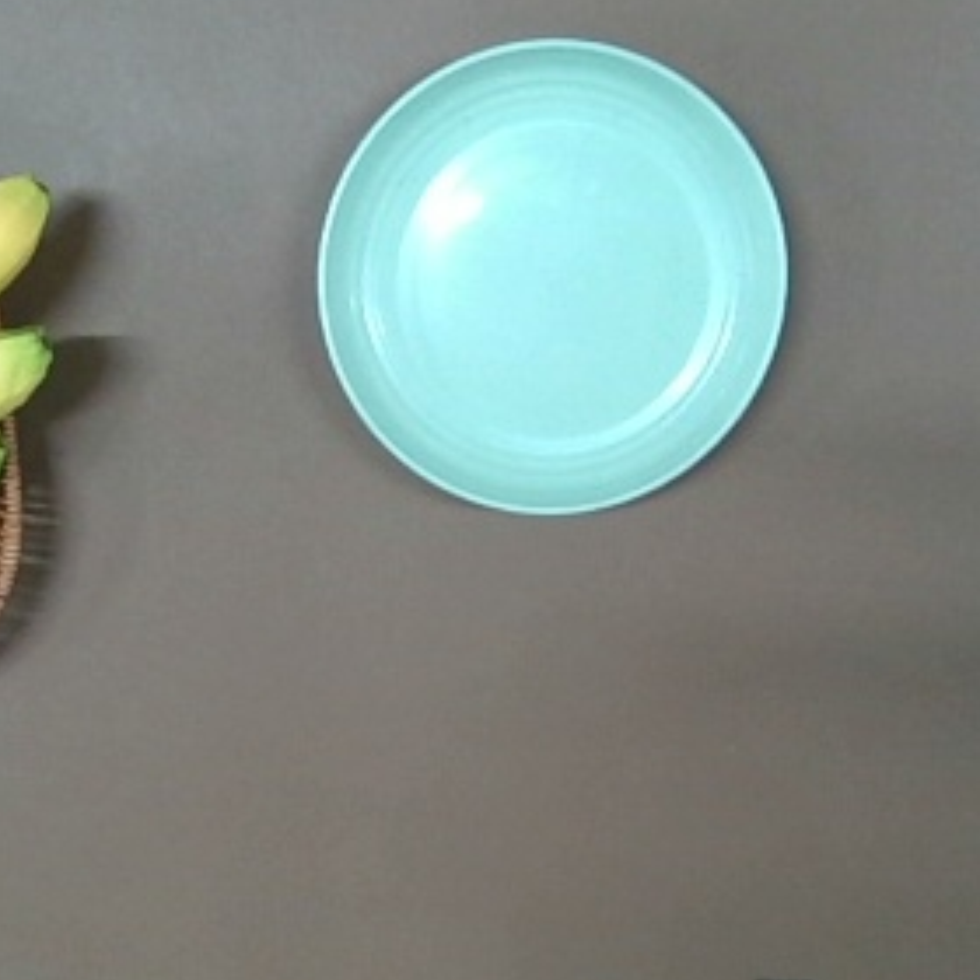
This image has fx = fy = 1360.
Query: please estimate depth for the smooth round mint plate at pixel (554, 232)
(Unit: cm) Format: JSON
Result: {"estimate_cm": 58.9}
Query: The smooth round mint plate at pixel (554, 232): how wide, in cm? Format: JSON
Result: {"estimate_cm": 19.8}
